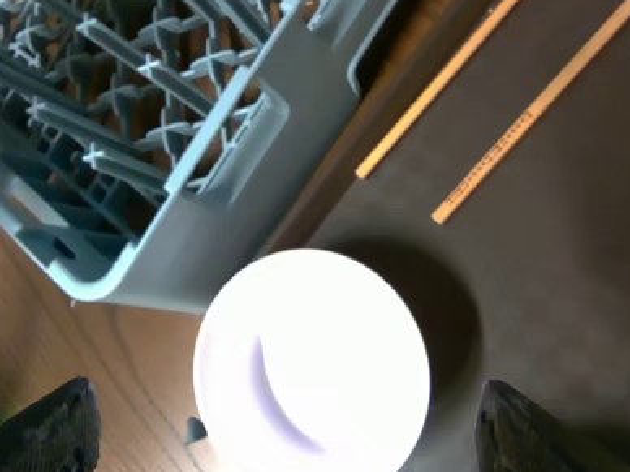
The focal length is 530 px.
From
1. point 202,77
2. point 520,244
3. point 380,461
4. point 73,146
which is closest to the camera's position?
point 380,461

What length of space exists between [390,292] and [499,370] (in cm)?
7.6

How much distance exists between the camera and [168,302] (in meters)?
0.278

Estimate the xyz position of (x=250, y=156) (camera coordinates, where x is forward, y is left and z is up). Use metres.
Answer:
(0.266, 0.033, 0.040)

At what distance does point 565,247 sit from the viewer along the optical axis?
26.8 centimetres

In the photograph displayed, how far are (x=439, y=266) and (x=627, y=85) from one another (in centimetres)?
12.8

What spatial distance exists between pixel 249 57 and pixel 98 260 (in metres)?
0.153

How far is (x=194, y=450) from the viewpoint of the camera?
1.048 ft

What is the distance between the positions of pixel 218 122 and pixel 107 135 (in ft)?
0.429

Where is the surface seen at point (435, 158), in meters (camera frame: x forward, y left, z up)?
(0.293, -0.066, 0.043)

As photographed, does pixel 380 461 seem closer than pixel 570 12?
Yes

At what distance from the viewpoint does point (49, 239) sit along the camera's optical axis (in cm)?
27.0

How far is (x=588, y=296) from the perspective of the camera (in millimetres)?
261

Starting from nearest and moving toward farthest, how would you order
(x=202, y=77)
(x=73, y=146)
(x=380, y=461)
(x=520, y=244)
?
1. (x=380, y=461)
2. (x=520, y=244)
3. (x=202, y=77)
4. (x=73, y=146)

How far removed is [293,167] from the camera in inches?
11.62

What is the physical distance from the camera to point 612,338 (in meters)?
0.256

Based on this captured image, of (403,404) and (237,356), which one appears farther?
(237,356)

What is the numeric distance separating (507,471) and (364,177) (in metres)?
0.234

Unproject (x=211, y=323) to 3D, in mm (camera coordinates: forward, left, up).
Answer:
(272, 54, -46)

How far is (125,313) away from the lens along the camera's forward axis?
349 mm

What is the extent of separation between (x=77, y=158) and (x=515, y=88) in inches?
10.95

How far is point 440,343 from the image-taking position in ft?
0.919

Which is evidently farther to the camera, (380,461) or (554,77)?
(554,77)
